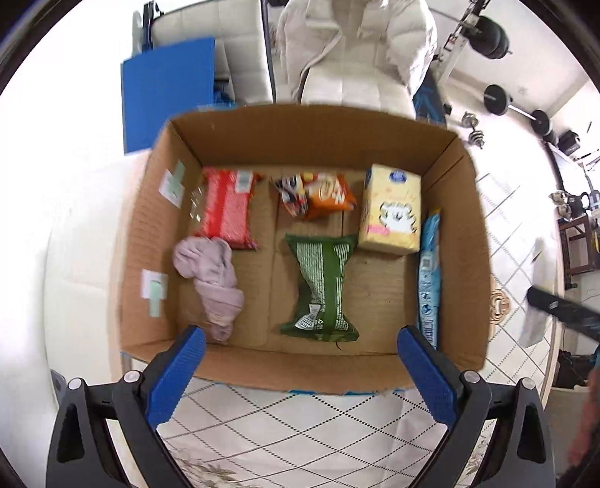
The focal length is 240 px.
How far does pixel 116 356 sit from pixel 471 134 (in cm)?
190.3

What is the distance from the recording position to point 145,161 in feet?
1.07

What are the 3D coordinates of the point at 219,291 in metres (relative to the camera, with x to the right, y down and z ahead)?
(-0.082, 0.047, 0.225)

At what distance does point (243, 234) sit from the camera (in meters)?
0.26

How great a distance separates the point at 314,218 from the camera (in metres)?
0.29

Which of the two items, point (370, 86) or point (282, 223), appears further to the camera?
point (370, 86)

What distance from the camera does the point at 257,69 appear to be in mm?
590

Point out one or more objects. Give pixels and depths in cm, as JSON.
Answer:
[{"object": "blue sachet", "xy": [429, 273], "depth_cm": 24.2}, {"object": "green packet", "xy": [321, 284], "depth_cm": 22.6}, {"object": "red packet", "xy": [227, 208], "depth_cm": 26.2}, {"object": "blue board", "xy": [168, 96], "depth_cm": 50.9}, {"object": "cardboard box", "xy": [467, 242], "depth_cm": 20.0}, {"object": "yellow tissue pack", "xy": [390, 211], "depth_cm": 23.9}]

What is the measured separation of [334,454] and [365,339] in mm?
184

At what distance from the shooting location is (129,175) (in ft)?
1.06

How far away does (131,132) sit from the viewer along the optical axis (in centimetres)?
53.0

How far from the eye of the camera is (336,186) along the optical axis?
0.25m

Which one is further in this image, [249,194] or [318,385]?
[249,194]

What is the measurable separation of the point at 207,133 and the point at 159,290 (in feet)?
0.63

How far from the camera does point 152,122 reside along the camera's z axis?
535mm

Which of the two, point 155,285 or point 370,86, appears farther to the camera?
point 370,86

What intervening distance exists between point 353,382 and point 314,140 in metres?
0.25

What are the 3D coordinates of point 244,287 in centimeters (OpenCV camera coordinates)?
(-6.6, 5.1, 27.1)
